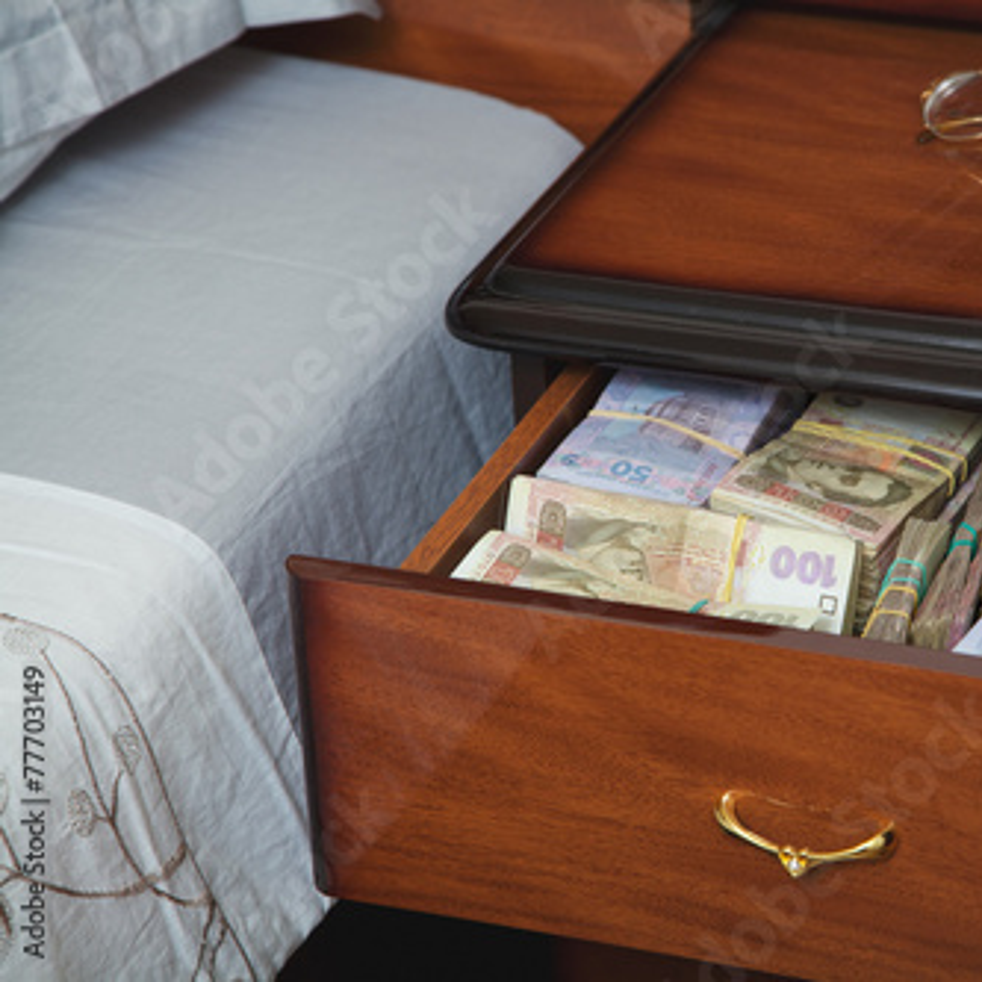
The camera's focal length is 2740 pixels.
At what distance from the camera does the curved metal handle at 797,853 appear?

98.7 cm

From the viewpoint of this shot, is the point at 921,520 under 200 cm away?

yes

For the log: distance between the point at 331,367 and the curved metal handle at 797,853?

33.8 cm

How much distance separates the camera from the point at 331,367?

119.0 cm

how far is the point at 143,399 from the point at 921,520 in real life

33.1 cm

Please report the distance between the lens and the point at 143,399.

115.1 cm

